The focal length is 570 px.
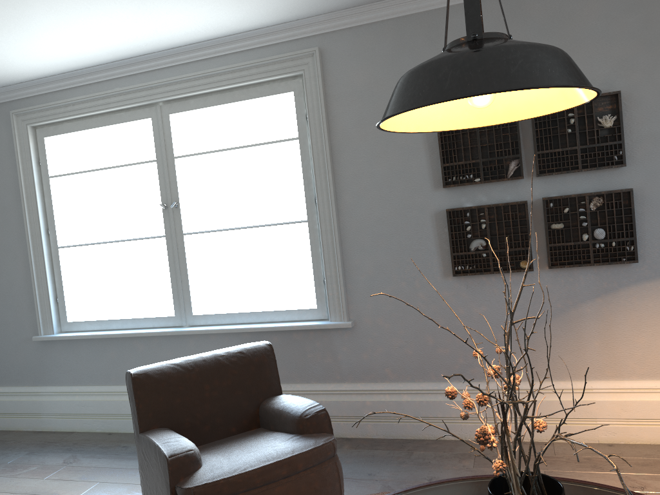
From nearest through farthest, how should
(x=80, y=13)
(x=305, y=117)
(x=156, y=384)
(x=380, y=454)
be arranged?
(x=156, y=384)
(x=80, y=13)
(x=380, y=454)
(x=305, y=117)

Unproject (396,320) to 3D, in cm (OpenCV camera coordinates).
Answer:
(43, 49, 368)

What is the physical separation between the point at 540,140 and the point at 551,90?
6.62 ft

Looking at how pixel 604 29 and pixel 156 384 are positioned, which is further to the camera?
pixel 604 29

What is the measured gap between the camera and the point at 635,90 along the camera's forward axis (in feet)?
10.4

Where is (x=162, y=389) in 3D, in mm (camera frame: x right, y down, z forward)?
(-852, 740, 2901)

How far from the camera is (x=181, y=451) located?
2.44 metres

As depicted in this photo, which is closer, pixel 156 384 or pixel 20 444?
pixel 156 384

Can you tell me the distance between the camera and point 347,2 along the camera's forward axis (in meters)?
3.43

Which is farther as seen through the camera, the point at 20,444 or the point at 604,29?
the point at 20,444

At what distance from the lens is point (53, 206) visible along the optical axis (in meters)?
4.51

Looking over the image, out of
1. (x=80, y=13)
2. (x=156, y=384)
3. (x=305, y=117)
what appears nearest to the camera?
(x=156, y=384)

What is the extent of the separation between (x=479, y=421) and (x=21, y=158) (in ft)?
12.8

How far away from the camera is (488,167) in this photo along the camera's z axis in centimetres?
337

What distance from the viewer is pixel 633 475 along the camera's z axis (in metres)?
2.90

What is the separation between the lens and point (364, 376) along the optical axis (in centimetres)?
377

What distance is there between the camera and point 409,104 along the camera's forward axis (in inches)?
47.3

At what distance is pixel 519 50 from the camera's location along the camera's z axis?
114 centimetres

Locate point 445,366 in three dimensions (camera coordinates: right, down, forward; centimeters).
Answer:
(73, 77, 360)

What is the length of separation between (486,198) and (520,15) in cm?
107

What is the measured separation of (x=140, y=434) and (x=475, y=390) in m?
1.97

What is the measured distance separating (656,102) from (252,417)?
2.80 meters

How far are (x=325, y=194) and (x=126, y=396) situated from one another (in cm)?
222
